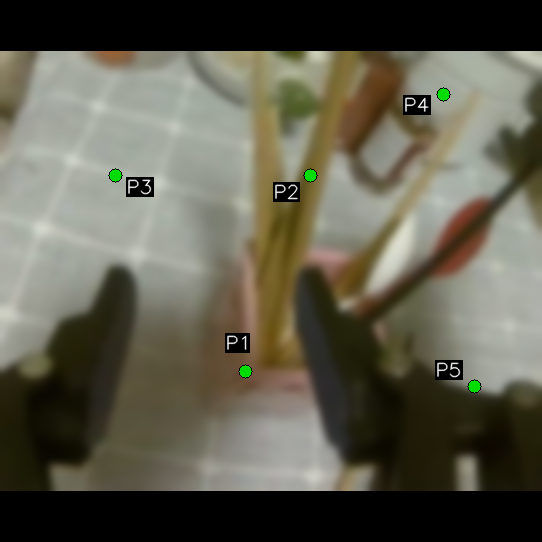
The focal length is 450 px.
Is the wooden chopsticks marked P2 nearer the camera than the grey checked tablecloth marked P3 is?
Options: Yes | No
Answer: Yes
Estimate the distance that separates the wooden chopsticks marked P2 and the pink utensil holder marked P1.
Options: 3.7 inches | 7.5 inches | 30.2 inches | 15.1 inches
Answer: 3.7 inches
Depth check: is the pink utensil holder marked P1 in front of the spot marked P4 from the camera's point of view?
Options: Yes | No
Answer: Yes
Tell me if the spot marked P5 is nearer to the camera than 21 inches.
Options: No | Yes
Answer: Yes
